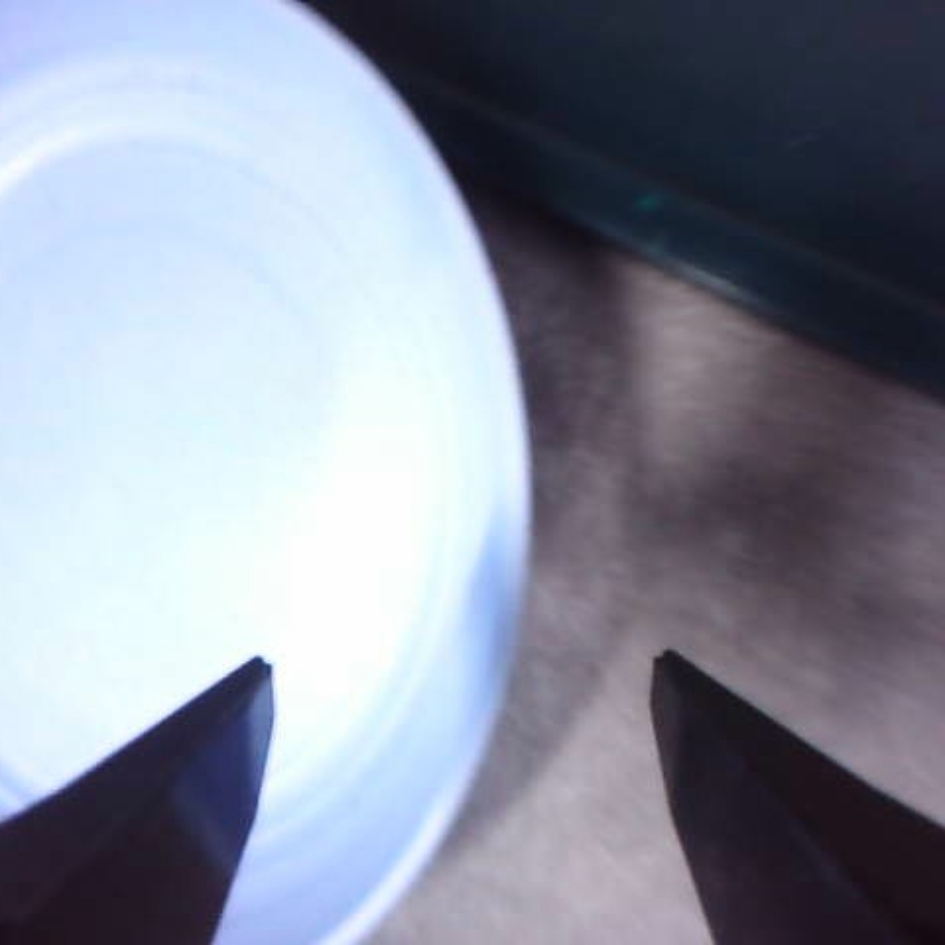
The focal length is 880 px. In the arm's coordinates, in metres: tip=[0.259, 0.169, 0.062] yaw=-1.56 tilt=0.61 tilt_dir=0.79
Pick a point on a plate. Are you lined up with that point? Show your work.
Plate: pixel (150, 453)
Going straight down, the gripper lands at: (554, 647)
Error right in the image: about -0.090 m
Error up in the image: about 0.035 m
Image right, in the arm's axes = (cos(yaw), sin(yaw)) = (cos(-1.56), sin(-1.56)) = (0.011, -1.000)
Image up, in the arm's axes = (-sin(yaw), cos(yaw)) = (1.000, 0.011)
Move = error right * image right + error up * image up = -0.090 * (0.011, -1.000) + 0.035 * (1.000, 0.011) = (0.034, 0.090) m
New position = tip + move = (0.259, 0.169) + (0.034, 0.090) = (0.293, 0.259) m
Distance to move = sqrt(0.034^2 + 0.090^2) = 0.096 m
Lined up (within 0.02 m)? 0.096 >= 0.02, so no
